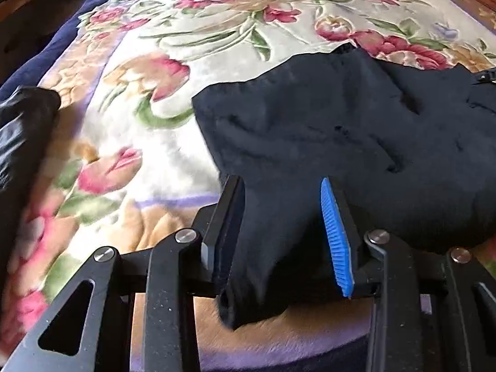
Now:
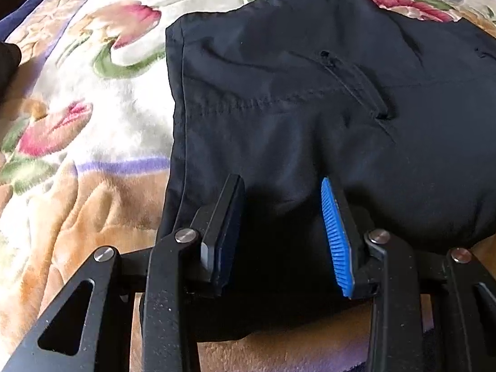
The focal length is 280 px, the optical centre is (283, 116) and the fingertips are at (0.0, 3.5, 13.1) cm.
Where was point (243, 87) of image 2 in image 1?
[270, 155]
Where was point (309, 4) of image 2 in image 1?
[321, 76]
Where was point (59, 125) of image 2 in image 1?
[114, 168]
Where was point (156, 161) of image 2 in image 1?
[206, 197]
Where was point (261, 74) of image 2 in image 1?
[283, 144]
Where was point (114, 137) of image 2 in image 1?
[168, 178]
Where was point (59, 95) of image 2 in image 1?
[108, 140]
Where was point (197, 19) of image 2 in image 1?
[222, 92]
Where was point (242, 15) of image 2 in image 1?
[262, 90]
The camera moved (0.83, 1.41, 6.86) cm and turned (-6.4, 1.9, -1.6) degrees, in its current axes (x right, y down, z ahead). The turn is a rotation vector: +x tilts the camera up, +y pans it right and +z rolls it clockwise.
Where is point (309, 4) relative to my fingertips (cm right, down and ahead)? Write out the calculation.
Match in image 1: (321, 76)
Lens distortion: too large to triangulate
Estimated depth ≈ 27.8 cm
Right of the camera ≈ 2.7 cm
Down from the camera ≈ -11.7 cm
From the fingertips = (right, down, depth) - fingertips = (2.7, -11.7, 27.8) - (0.0, 3.5, 13.1) = (2.7, -15.2, 14.7) cm
Would closing now pinch that exact spot? no
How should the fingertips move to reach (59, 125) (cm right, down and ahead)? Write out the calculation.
Match in image 1: (114, 168)
Lens distortion: too large to triangulate
Estimated depth ≈ 19.5 cm
Right of the camera ≈ -20.5 cm
Down from the camera ≈ 0.9 cm
From the fingertips = (right, down, depth) - fingertips = (-20.5, 0.9, 19.5) - (0.0, 3.5, 13.1) = (-20.5, -2.6, 6.4) cm
Would closing now pinch that exact spot? no
